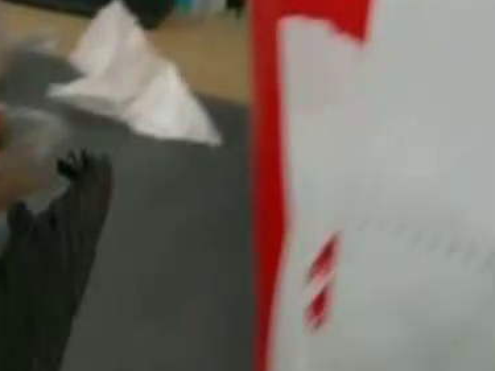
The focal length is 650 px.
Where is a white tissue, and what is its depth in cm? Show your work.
Position in the image: (127, 83)
Edges: (77, 43), (212, 125)
Span in pixels = √((212 − 77)² + (125 − 43)²) = 158 px
Real span ≈ 11.2 cm
Depth = focal length × real span / span in pixels = 650 × 11.2 / 158 = 46.1 cm
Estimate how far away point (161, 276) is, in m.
0.33
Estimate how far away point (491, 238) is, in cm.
17.3
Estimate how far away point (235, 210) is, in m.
0.40
